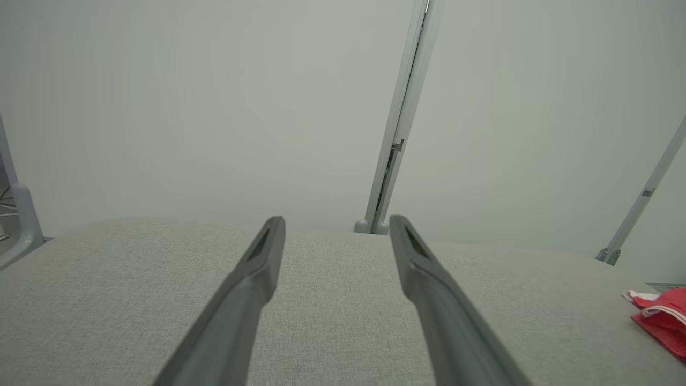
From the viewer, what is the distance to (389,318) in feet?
0.880

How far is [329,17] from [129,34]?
1.371 feet

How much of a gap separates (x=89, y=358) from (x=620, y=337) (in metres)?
0.553

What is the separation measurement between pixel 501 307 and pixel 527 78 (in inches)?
23.03

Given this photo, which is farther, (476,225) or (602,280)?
(476,225)

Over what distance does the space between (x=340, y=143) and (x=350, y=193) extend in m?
0.143

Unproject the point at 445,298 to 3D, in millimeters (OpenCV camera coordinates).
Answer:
(26, 28, 65)

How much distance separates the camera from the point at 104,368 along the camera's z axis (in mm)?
186

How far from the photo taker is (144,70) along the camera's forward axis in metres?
0.561

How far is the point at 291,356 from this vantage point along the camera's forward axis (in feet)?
0.716

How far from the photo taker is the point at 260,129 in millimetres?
641

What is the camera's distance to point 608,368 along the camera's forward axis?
0.255 m

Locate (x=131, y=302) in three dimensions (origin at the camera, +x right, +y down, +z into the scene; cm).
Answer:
(-20.1, 11.1, 24.7)

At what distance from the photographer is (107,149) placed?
626mm

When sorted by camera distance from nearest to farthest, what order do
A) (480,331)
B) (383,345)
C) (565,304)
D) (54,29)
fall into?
(480,331) → (383,345) → (565,304) → (54,29)

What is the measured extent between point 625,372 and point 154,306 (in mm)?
485

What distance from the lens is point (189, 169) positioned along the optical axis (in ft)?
2.182

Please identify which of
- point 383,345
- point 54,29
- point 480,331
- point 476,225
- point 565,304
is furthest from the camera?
point 476,225

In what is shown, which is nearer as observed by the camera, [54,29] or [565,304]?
[565,304]

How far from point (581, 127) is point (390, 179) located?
0.546 m

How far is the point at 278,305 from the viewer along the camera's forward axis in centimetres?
26.8

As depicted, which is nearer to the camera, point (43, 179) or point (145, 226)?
point (145, 226)

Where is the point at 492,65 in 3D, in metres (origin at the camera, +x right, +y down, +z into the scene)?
(0.362, -0.289, 0.616)
